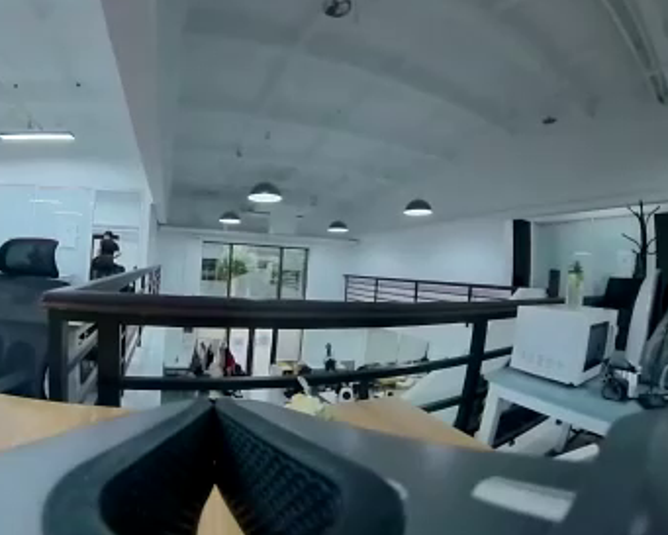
the point at (149,167)–the black railing at (263,314) distance - 2.79 m
the point at (482,204) depth - 5.71 m
the point at (132,98) distance from lens - 1.37 m
